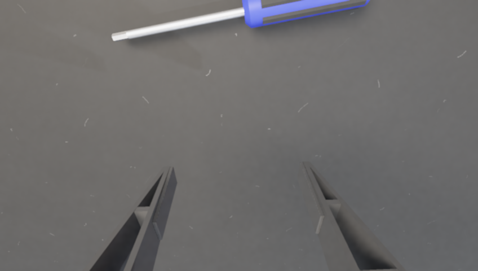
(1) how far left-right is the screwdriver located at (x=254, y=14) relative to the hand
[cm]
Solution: 1.2 cm right.
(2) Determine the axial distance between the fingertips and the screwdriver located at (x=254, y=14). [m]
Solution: 0.063 m.
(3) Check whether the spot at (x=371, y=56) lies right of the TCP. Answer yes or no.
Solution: Yes.
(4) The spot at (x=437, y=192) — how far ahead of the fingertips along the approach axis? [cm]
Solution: 8.8 cm.
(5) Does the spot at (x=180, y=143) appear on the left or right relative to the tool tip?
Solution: Left.
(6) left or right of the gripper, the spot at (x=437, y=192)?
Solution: Right.
